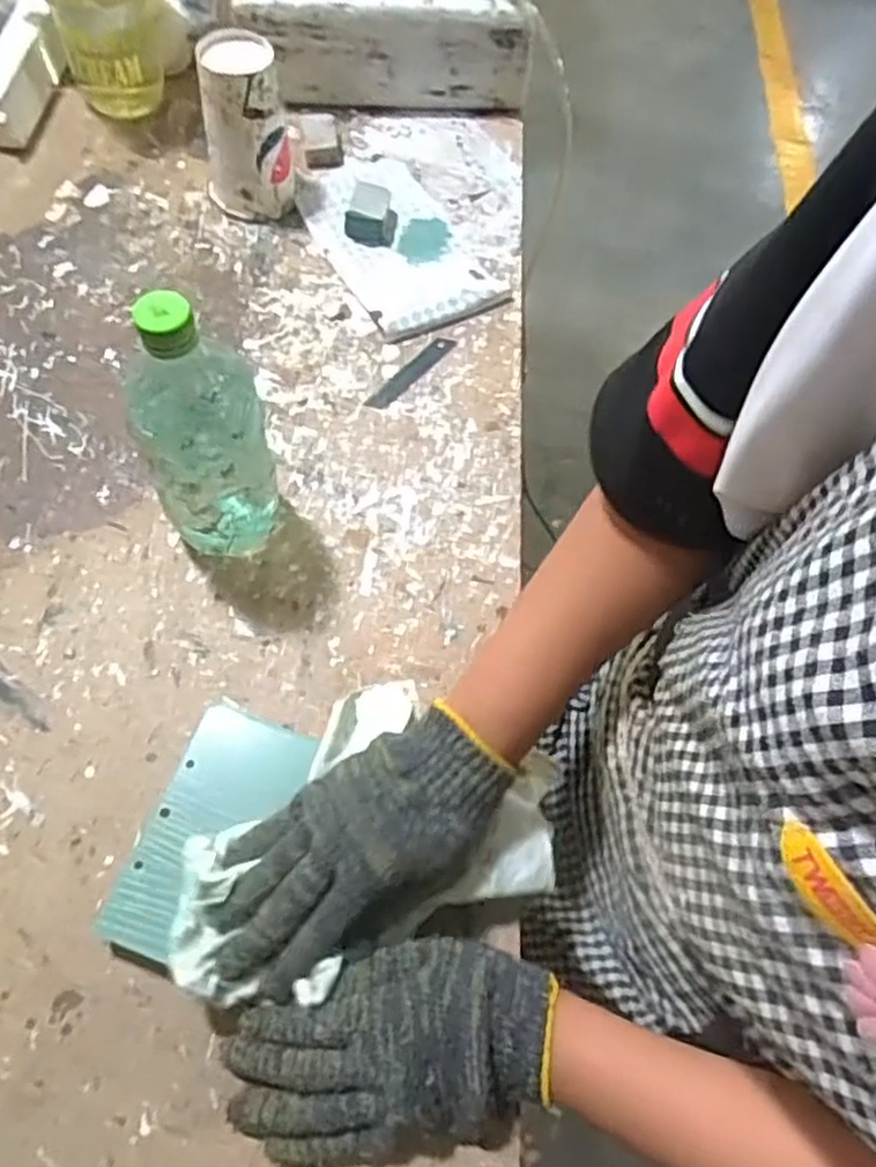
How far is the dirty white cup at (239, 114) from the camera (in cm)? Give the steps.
Endpoints: (237, 29), (259, 223)
Physical size ≈ 17.2 cm
Apparent size = sqrt((259 - 237)^2 + (223 - 29)^2) = 195 px
Focal length ≈ 770 px
Depth = focal length * physical size / apparent size = 770 * 17.2 / 195 = 67.9 cm
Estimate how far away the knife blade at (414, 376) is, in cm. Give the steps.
Endpoints: (371, 408), (448, 339)
Physical size ≈ 8.8 cm
Apparent size = sqrt((448 - 371)^2 + (408 - 339)^2) = 103 px
Depth = focal length * physical size / apparent size = 770 * 8.8 / 103 = 65.8 cm
